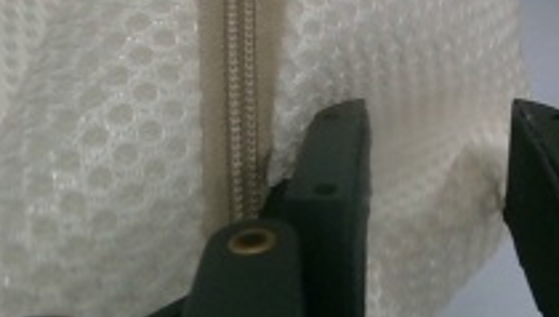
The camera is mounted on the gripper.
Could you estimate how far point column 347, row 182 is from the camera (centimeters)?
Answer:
7.8 cm
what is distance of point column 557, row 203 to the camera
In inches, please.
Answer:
2.9 in
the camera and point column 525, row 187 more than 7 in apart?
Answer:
no
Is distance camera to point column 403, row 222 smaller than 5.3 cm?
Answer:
no
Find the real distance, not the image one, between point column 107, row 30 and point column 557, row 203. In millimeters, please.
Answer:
80 mm
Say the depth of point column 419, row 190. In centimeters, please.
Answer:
12.1 cm
